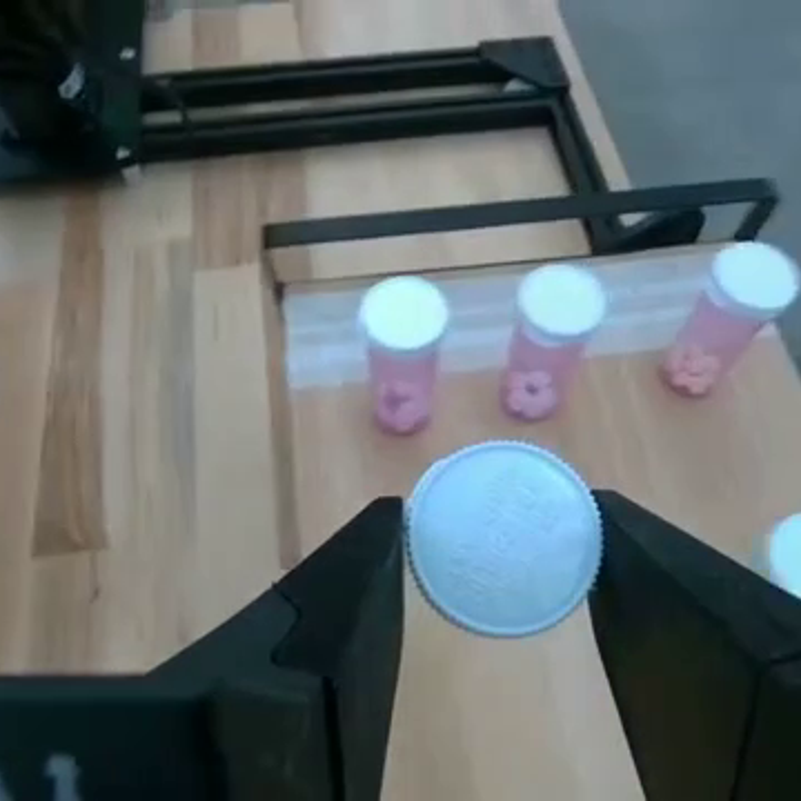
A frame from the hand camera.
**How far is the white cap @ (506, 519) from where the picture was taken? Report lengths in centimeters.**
9.1 cm

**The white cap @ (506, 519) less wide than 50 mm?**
yep

